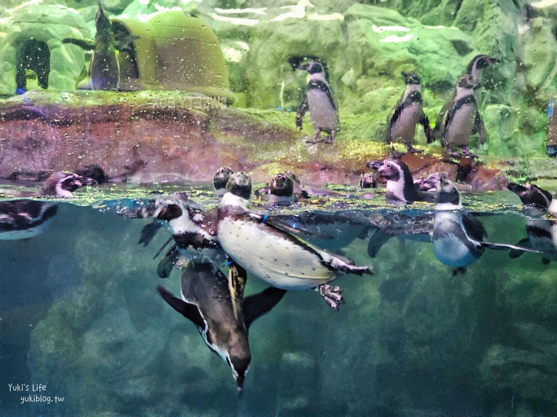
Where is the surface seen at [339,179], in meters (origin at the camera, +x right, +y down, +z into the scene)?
(0.80, -0.37, 6.31)

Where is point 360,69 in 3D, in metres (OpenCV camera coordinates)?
(1.21, -2.04, 7.12)

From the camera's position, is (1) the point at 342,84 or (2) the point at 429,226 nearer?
(2) the point at 429,226

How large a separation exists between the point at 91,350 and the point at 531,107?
6726mm

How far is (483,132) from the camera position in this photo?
6.86 metres

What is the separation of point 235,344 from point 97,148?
12.1 feet

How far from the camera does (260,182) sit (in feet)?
20.2

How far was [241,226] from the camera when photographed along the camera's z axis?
390 centimetres

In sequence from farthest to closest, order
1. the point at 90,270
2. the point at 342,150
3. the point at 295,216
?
the point at 342,150 → the point at 90,270 → the point at 295,216

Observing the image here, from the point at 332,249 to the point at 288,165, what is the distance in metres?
2.08

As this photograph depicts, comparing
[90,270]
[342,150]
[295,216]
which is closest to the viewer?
[295,216]

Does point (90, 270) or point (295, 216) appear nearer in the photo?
point (295, 216)

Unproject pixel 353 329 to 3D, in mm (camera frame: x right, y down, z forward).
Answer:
(860, 1392, 5531)

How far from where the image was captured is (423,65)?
707 cm

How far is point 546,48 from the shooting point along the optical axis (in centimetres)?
696

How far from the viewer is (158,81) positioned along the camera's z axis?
6.57 metres

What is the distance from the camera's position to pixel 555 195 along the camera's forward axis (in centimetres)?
532

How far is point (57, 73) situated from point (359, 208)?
4.56 metres

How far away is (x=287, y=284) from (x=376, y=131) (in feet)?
12.1

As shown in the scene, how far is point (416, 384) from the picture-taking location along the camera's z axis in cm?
516

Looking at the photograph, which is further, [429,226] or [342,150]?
[342,150]

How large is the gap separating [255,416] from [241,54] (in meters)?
4.79

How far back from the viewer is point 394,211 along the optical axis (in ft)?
17.0
